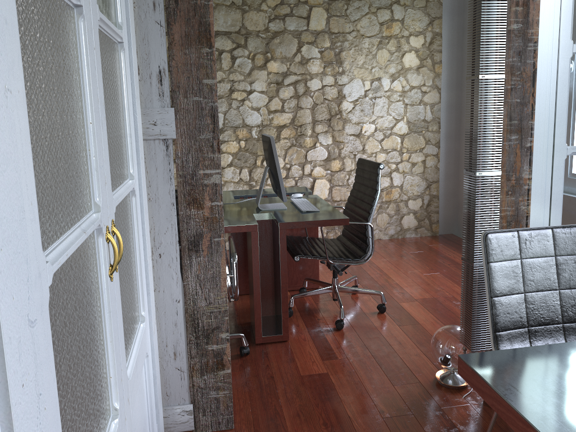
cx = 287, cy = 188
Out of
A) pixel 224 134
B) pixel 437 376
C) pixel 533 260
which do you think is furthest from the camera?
pixel 224 134

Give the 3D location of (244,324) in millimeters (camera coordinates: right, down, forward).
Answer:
(-281, 890, 3258)

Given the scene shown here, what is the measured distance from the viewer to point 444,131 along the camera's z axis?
206 inches

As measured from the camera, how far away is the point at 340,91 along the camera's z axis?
4.96m

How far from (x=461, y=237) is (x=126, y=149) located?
4537mm

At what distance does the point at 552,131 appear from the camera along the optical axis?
2132mm

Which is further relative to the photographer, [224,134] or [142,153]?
[224,134]

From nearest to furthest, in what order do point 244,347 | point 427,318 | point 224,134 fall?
point 244,347 → point 427,318 → point 224,134

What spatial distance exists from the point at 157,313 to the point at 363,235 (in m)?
1.58

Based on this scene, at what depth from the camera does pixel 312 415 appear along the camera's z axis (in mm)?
2265

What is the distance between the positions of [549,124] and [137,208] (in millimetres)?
1718

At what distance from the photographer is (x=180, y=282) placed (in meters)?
2.05

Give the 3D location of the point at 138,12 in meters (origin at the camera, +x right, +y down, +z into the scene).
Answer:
(-0.56, -0.66, 1.87)

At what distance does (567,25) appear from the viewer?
6.80ft

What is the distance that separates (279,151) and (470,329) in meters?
3.04

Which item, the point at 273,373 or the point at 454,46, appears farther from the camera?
the point at 454,46

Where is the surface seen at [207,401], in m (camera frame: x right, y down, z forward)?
(-0.35, 0.92, 2.14)

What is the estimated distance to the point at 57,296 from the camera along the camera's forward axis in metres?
0.75

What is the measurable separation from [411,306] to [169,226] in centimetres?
209

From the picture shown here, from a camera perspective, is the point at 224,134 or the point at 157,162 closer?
the point at 157,162

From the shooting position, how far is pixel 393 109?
5072mm

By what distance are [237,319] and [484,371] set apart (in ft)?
7.25

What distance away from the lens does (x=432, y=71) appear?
16.7ft
